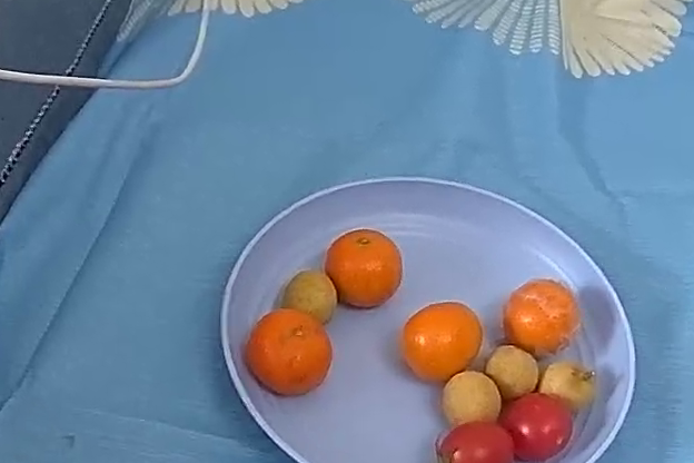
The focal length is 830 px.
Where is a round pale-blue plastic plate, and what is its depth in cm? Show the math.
Location: (544, 232)
Edges: (222, 346), (634, 346)
Size in pixels = 634 - 222 = 412 px
Actual size ≈ 19.4 cm
Depth = focal length × actual size / size in pixels = 830 × 19.4 / 412 = 39.1 cm
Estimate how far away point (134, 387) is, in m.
0.378
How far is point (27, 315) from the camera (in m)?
0.404
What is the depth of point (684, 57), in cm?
55.3
